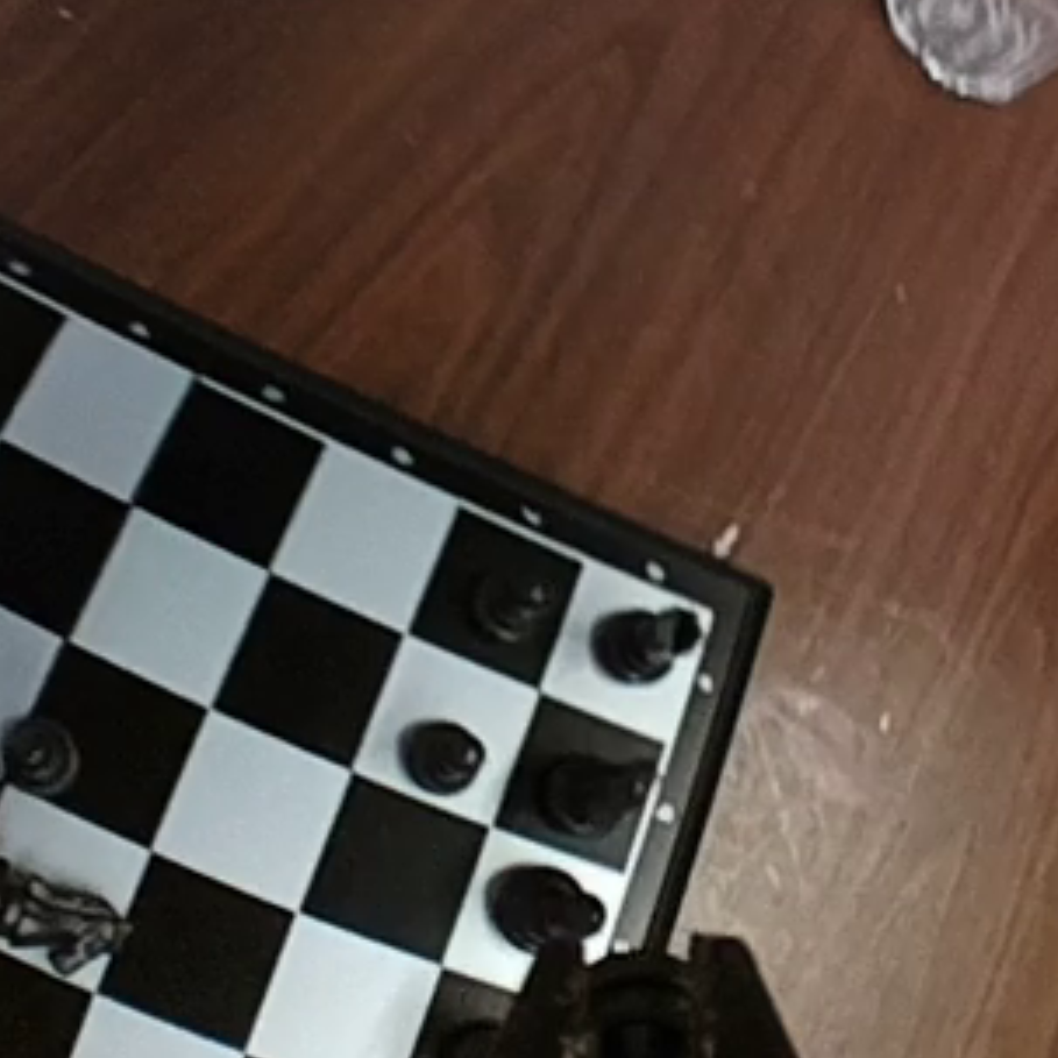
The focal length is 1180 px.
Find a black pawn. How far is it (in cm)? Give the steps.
Location: (441, 755)
Opposite edges: (412, 726), (471, 785)
Apparent size = sqrt((471 - 412)**2 + (785 - 726)**2) = 83 px
Physical size ~ 1.7 cm
Depth = focal length * physical size / apparent size = 1180 * 1.7 / 83 = 24.2 cm
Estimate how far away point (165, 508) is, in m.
0.231
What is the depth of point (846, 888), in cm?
27.3
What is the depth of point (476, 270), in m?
0.297
